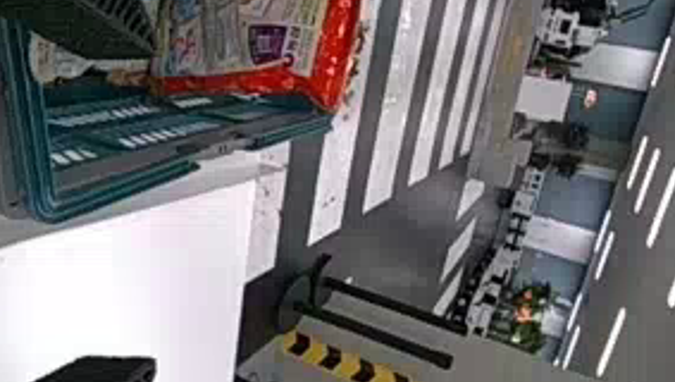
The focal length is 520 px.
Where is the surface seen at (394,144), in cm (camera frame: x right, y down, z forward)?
(40.4, -32.5, 363.9)

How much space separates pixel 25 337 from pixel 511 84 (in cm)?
741.3

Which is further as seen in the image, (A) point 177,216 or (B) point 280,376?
(B) point 280,376

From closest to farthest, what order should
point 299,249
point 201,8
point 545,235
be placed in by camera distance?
point 201,8 → point 299,249 → point 545,235

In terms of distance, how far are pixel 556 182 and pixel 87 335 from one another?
15695mm

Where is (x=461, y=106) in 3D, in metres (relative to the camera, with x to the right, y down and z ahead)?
(1.248, -0.849, 5.192)

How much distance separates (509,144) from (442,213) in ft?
8.219

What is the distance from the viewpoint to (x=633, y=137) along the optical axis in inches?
540.48

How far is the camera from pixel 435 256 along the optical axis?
20.652ft

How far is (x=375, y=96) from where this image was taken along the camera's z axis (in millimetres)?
3047

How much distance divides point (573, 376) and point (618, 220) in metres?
9.871

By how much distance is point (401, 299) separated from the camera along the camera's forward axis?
17.435 feet

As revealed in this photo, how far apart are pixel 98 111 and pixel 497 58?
6.357 meters

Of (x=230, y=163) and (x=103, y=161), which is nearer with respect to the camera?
(x=103, y=161)

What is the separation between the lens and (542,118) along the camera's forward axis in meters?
8.420

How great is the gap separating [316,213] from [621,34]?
1413.5 centimetres

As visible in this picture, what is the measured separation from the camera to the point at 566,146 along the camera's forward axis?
14.162 meters

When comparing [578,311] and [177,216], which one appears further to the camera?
[578,311]

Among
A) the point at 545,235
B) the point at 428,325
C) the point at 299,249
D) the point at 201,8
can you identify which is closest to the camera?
the point at 201,8

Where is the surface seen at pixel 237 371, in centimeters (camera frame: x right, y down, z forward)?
(-47.5, 85.8, 244.2)

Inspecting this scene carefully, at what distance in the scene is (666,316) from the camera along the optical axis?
18.784ft

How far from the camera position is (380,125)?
326.4cm

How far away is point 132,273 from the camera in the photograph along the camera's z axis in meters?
0.525
